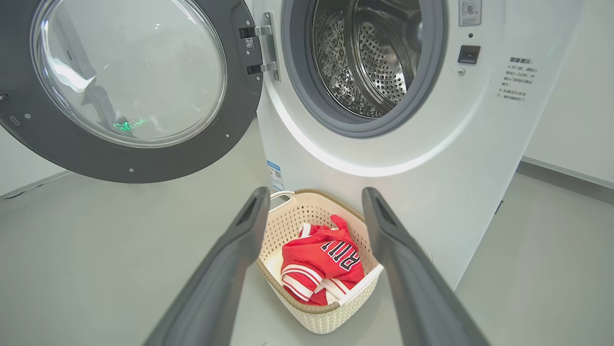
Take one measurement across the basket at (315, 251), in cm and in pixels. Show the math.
Physical size ≈ 23.9 cm
Endpoints: (273, 289), (358, 213)
Size in the image = √((358 - 273)² + (289 - 213)²) = 114 px
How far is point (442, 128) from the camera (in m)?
0.359
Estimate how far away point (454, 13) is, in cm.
28.7
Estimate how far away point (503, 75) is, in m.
0.268
